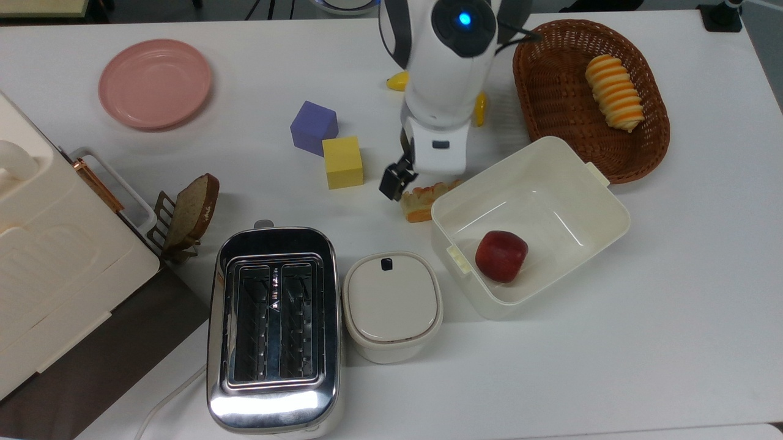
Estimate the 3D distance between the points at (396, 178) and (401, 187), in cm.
5.0
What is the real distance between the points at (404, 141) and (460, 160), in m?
0.10
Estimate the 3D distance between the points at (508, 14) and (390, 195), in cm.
29.0
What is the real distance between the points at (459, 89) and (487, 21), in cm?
7.4
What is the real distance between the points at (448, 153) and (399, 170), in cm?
11.2
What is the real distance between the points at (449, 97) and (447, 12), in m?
0.09
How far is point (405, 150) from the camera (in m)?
0.74
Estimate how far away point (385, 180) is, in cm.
77.4
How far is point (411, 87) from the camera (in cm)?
64.0
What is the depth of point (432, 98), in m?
0.61
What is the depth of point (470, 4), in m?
0.56
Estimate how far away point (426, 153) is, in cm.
65.7
